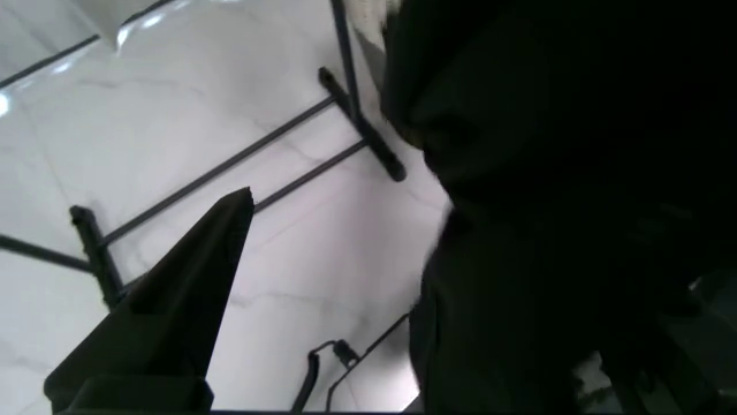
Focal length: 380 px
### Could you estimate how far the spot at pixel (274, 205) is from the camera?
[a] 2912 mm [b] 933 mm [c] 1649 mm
b

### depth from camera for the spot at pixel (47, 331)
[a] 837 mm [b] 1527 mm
a

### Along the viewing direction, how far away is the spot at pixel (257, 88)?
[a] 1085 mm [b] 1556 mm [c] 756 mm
a

